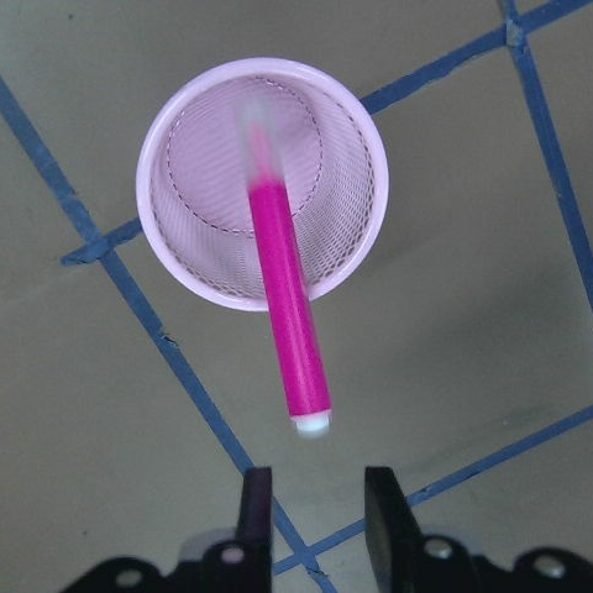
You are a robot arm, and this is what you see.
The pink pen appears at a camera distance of 7 inches.
